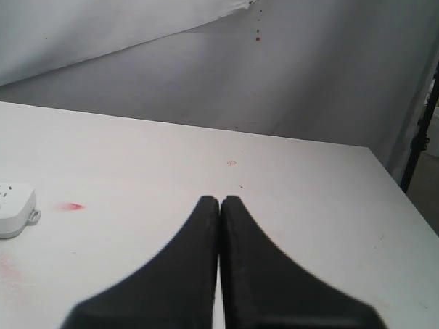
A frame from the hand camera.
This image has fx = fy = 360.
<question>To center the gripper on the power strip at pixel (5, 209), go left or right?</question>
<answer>left</answer>
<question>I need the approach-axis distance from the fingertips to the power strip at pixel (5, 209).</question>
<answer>Something like 22.6 cm.</answer>
